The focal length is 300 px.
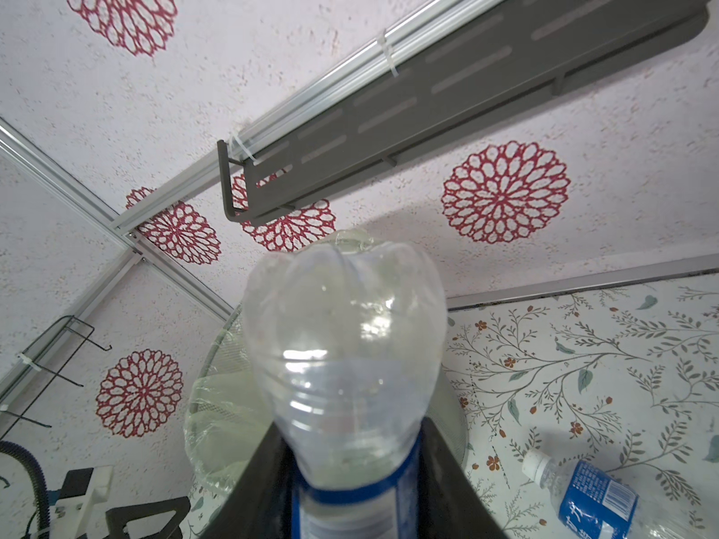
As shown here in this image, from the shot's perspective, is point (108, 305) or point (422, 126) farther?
point (108, 305)

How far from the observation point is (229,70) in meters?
0.39

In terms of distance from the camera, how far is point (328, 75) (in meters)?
0.36

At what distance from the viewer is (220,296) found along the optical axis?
0.83 meters

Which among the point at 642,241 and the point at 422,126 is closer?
the point at 422,126

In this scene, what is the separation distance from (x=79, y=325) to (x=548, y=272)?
87.6cm

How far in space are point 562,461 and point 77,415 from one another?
813mm

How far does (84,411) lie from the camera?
1.910ft

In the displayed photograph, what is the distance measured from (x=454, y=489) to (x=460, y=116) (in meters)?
0.30

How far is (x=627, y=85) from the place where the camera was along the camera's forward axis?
329 millimetres

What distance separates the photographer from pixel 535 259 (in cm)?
52.1

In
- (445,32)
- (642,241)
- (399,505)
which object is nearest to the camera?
(399,505)

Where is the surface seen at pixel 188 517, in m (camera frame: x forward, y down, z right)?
(0.602, 0.462, -0.343)

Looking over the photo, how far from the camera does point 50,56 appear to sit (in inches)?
16.95

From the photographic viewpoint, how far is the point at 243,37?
1.192 feet

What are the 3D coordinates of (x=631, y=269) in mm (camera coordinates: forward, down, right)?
(472, 0, 418)

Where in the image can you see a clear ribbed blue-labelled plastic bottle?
(342, 336)

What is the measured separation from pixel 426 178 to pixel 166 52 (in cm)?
39.2
